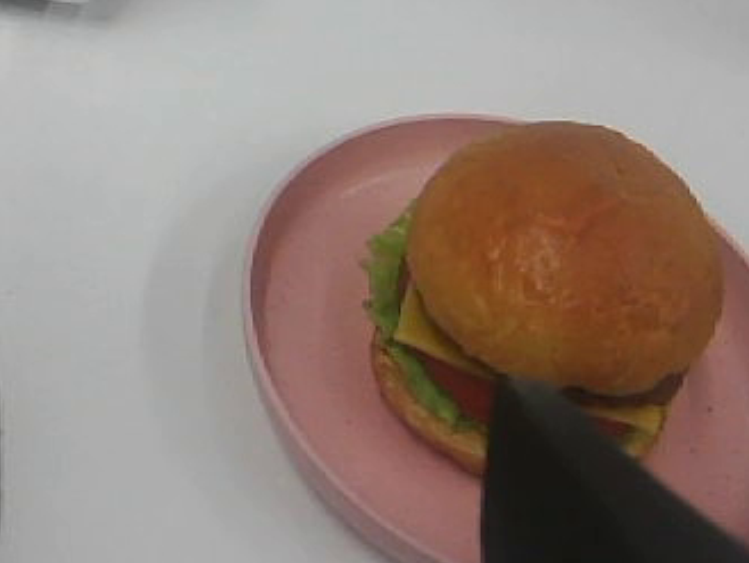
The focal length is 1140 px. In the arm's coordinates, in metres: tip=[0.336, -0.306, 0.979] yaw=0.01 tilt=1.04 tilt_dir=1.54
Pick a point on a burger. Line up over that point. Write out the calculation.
Burger: at (561, 254)
Going straight down, the gripper lands: below the picture
Gap right in the picture ≈ 0.103 m
Gap up in the picture ≈ 0.129 m
Picture right, in the arm's axes = (cos(yaw), sin(yaw)) = (cos(0.01), sin(0.01)) = (1.000, 0.010)
Picture up, in the arm's axes = (-sin(yaw), cos(yaw)) = (-0.010, 1.000)
Move = gap right × picture right + gap up × picture up = 0.103 × (1.000, 0.010) + 0.129 × (-0.010, 1.000) = (0.102, 0.130) m
New position = tip + move = (0.336, -0.306) + (0.102, 0.130) = (0.438, -0.176) m
Length of the move = √(0.102² + 0.130²) = 0.165 m
Lined up already (within 0.02 m)? 0.165 ≥ 0.02, so no
